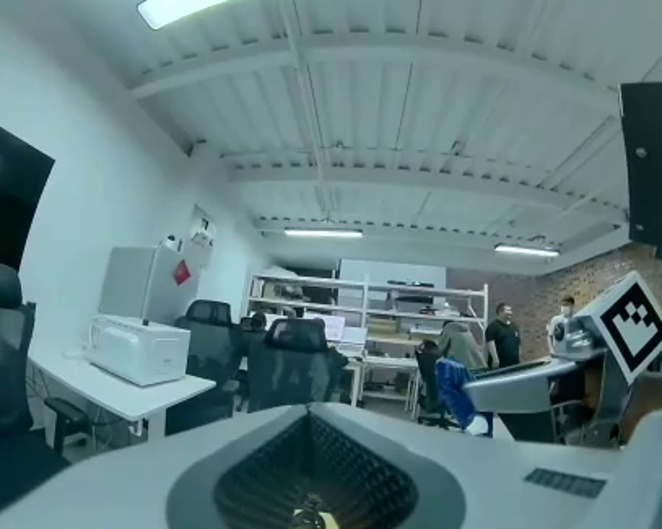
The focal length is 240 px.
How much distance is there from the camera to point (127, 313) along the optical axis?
5.575ft

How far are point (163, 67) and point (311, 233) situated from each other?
3909 mm

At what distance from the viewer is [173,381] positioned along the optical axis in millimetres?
1186

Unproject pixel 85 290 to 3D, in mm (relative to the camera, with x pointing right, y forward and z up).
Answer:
(-2239, 1629, -214)

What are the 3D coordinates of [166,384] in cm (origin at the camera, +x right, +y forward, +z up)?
(-90.9, 110.4, -66.8)

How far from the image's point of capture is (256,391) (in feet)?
4.810

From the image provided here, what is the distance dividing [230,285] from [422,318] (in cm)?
410.5

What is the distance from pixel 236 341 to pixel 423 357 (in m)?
2.656

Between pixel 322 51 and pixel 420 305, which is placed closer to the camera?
pixel 322 51

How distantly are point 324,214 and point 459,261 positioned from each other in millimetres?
3723

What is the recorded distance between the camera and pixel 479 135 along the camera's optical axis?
2.756 m

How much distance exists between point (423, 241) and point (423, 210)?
3.699ft

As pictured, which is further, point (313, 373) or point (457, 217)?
point (457, 217)

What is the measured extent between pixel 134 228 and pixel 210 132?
183.3 cm

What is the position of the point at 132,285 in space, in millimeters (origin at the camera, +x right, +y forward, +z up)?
(-1748, 1779, -172)

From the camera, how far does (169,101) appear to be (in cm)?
248.6

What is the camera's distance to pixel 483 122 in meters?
2.530

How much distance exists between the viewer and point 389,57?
1702 mm

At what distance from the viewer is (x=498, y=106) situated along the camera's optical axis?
2.239 m

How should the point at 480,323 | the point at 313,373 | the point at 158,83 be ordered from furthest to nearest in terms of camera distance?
1. the point at 480,323
2. the point at 158,83
3. the point at 313,373

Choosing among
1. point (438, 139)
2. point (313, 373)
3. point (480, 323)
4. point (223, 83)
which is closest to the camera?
point (313, 373)

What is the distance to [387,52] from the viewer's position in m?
1.672
